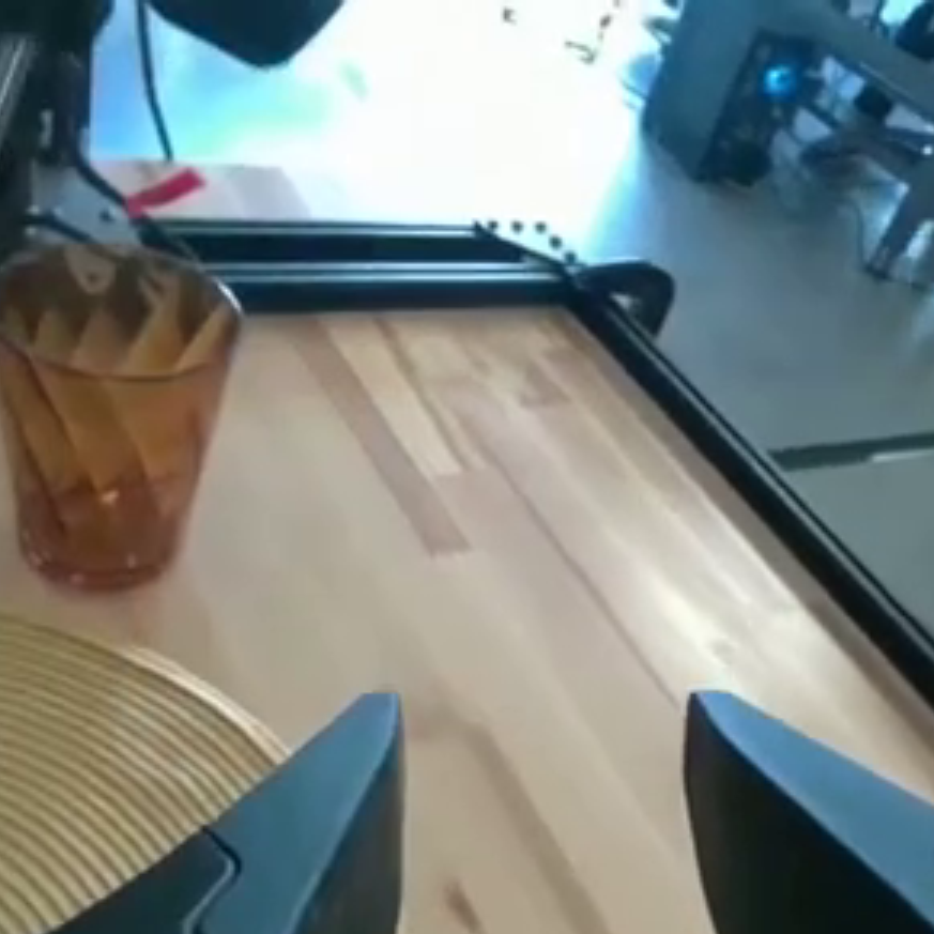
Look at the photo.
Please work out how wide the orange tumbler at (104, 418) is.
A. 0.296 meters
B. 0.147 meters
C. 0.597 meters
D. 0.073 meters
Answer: D. 0.073 meters
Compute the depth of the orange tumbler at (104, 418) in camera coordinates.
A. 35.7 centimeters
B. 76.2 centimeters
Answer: A. 35.7 centimeters
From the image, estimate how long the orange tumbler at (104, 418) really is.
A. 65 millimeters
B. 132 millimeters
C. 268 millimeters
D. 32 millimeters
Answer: B. 132 millimeters
